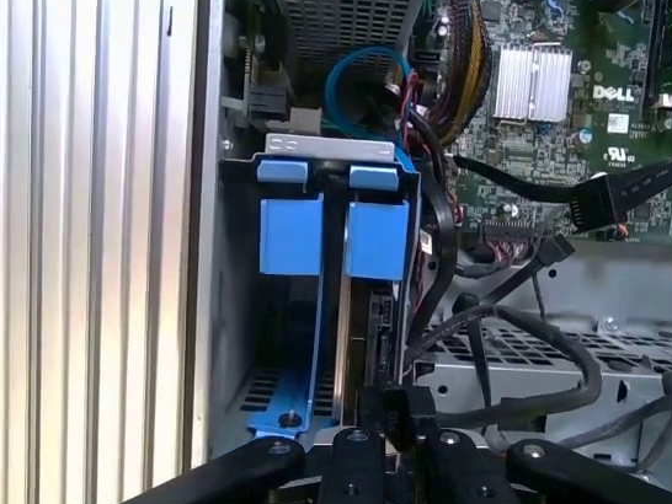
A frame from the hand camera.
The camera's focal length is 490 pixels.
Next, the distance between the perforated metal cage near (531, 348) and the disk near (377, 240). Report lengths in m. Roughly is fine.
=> 0.15 meters or so.
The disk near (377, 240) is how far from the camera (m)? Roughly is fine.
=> Roughly 0.17 meters from the viewpoint.
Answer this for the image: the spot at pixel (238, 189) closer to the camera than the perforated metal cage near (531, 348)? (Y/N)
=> Y
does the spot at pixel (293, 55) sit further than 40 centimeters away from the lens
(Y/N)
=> N
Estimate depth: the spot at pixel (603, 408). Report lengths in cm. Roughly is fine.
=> Roughly 23 centimeters from the viewpoint.
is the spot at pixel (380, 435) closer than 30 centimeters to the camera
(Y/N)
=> Y
